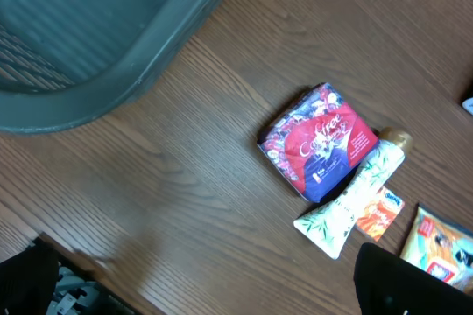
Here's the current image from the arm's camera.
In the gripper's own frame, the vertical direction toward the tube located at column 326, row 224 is down.
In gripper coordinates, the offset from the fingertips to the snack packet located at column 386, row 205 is 0.279 m to the right, 0.179 m down and 0.282 m forward.
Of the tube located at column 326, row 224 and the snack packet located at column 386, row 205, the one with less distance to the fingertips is the tube.
